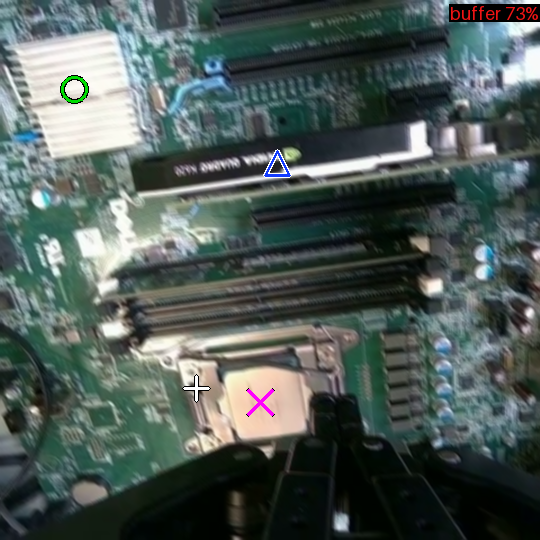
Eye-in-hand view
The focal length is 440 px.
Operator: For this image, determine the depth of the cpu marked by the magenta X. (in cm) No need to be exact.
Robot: approx. 23 centimeters
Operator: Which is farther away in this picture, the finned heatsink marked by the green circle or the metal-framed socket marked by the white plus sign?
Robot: the metal-framed socket
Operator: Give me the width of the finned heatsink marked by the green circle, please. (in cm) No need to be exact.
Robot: approx. 5 centimeters
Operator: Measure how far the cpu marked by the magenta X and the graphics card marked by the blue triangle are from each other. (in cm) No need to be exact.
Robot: approx. 14 centimeters
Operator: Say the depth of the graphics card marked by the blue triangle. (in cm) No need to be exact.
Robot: approx. 13 centimeters
